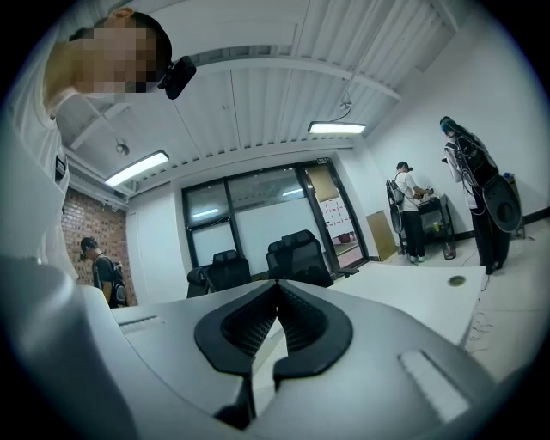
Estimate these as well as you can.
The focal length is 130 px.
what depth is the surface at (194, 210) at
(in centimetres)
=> 237.5
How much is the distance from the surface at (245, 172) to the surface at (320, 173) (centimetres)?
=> 171.6
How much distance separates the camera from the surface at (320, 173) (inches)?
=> 113.6
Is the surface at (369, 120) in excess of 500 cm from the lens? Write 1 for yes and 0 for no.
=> 0
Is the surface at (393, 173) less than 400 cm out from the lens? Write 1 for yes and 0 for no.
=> 1
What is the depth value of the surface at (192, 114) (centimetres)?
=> 127.2
